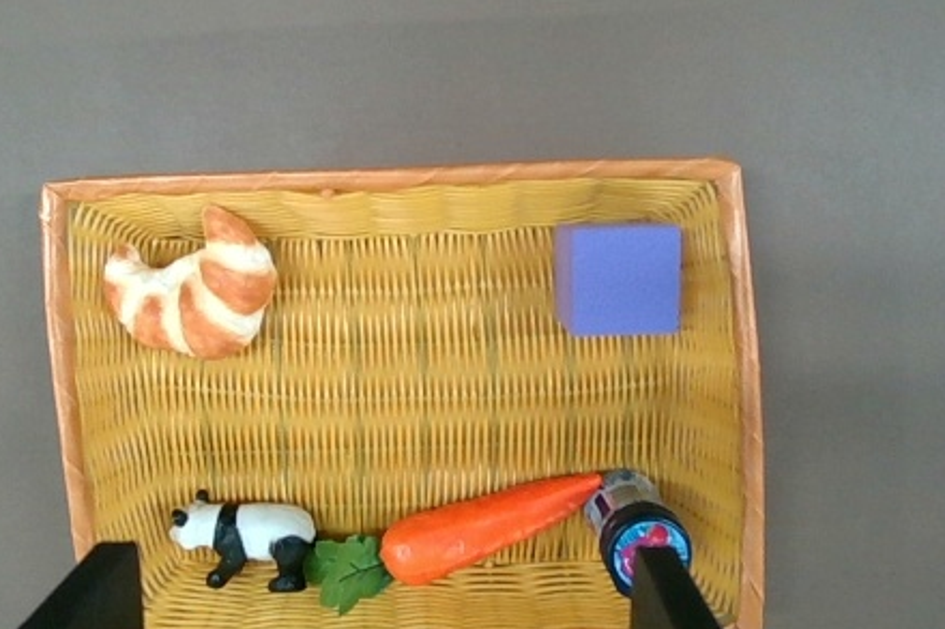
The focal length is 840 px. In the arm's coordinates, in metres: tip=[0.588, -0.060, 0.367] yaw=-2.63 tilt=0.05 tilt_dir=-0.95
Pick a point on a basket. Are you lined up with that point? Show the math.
Basket: at (411, 378)
Spot straight below the gripper: (427, 357)
Gap right in the picture ~ -0.011 m
Gap up in the picture ~ -0.013 m
Picture right, in the arm's axes = (cos(yaw), sin(yaw)) = (cos(-2.63), sin(-2.63)) = (-0.872, -0.490)
Picture up, in the arm's axes = (-sin(yaw), cos(yaw)) = (0.490, -0.872)
Move = gap right * picture right + gap up * picture up = -0.011 * (-0.872, -0.490) + (-0.013) * (0.490, -0.872) = (0.003, 0.017) m
New position = tip + move = (0.588, -0.060) + (0.003, 0.017) = (0.591, -0.043) m
Length of the move = sqrt(0.003**2 + 0.017**2) = 0.017 m
Lined up (within 0.02 m)? 0.017 < 0.02, so yes
